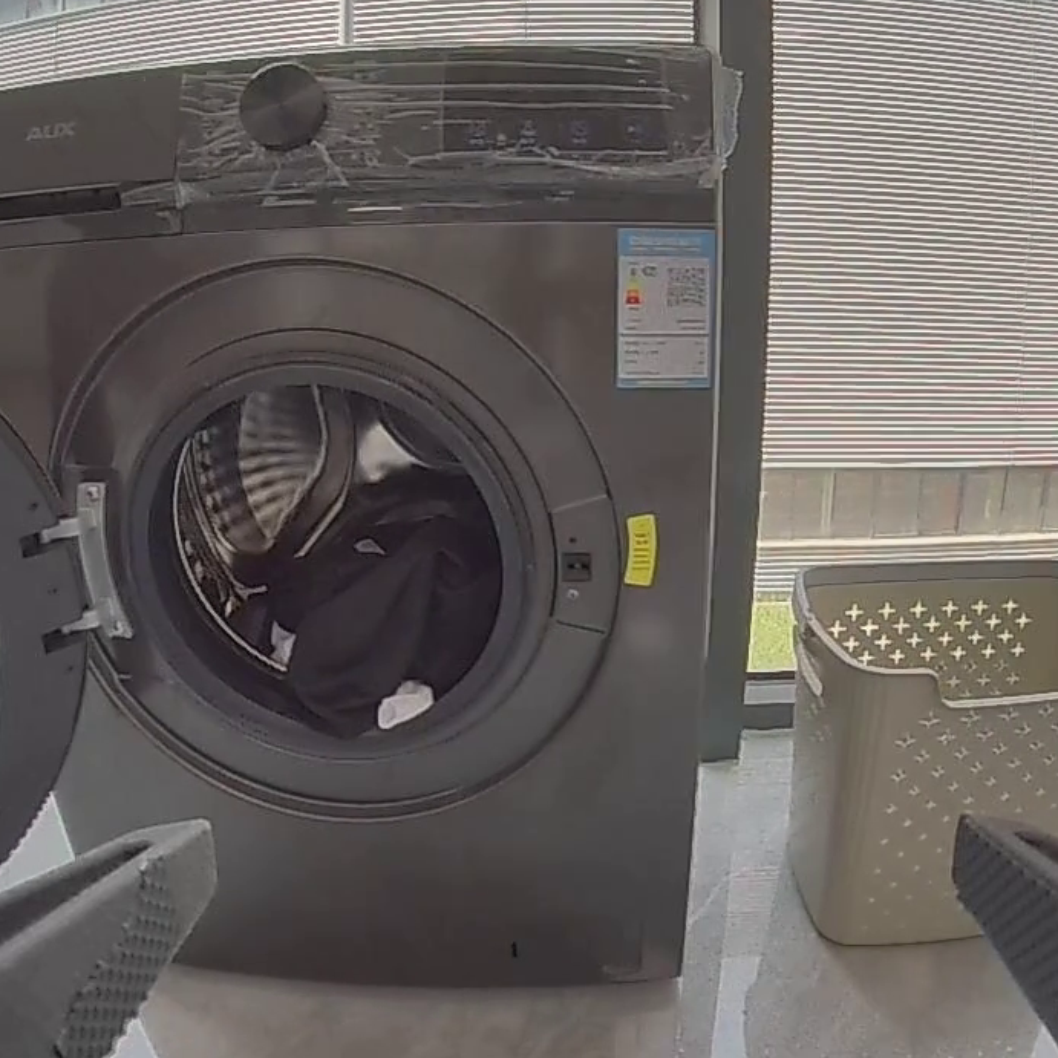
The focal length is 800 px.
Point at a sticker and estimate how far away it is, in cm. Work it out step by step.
Position in the image: (662, 265)
Edges: (664, 388), (667, 231)
Size in the image = √((667 − 664)² + (388 − 231)²) = 157 px
Physical size ≈ 10.8 cm
Depth = focal length × physical size / size in the image = 800 × 10.8 / 157 = 55.0 cm
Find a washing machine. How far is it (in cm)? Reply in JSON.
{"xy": [346, 346], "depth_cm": 54.3}
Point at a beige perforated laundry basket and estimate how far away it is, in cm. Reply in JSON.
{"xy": [897, 689], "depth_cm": 64.0}
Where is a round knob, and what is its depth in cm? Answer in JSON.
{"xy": [285, 101], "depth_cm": 48.9}
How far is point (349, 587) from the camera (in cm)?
62.6
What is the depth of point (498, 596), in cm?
60.4
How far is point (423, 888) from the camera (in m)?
0.64
